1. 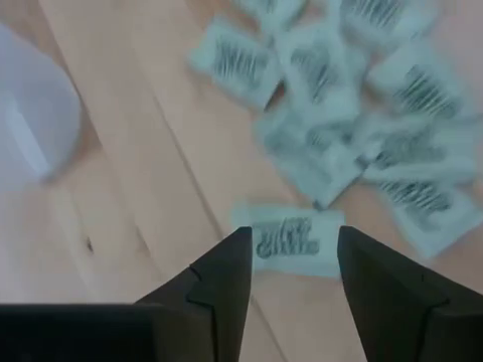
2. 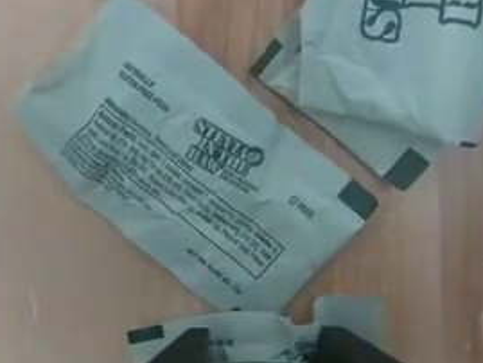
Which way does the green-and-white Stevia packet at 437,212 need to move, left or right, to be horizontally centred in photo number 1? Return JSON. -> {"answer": "left"}
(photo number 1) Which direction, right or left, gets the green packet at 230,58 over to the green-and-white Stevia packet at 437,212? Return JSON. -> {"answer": "right"}
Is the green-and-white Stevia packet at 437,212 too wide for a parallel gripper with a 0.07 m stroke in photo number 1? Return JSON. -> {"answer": false}
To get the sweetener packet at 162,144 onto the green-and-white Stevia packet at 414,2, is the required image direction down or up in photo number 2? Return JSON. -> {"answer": "up"}
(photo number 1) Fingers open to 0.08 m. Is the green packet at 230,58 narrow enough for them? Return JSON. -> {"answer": true}
